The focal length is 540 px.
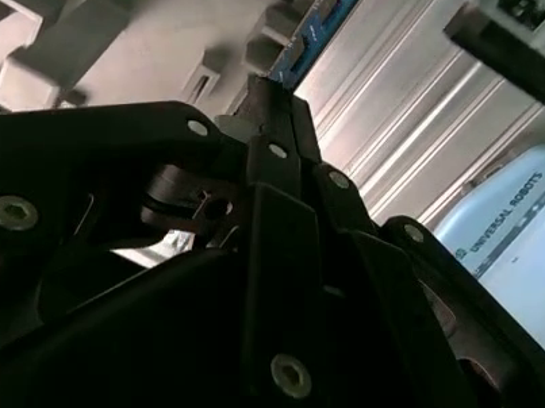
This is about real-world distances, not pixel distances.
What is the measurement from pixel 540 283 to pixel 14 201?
470 mm

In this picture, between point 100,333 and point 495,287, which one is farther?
point 495,287

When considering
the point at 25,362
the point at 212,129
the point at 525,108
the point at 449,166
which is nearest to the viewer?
the point at 25,362

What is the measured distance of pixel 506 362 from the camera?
10.6 centimetres

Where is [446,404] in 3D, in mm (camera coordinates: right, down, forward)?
(24, 27, 78)

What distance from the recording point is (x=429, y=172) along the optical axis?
1.431ft

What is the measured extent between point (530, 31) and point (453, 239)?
0.800ft

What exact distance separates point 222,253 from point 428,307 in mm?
36

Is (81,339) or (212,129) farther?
(212,129)

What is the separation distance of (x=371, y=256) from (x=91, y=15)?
0.293 meters

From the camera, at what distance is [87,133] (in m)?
0.094

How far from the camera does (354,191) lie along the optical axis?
13.2 centimetres

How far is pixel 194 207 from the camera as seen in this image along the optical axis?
0.117m

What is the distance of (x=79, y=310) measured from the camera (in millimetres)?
71

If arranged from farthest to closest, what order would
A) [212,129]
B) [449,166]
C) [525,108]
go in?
[449,166] > [525,108] > [212,129]

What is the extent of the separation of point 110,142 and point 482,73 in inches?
13.84

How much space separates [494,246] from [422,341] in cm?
37.1

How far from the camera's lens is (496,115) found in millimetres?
406

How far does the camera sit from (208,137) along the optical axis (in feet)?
0.370

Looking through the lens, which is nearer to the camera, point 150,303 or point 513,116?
point 150,303

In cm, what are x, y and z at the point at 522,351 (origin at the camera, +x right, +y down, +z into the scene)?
(4.7, 2.7, 10.6)

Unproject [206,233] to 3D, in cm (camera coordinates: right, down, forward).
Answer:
(-1.5, 0.6, 11.7)

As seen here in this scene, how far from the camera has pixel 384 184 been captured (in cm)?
44.4
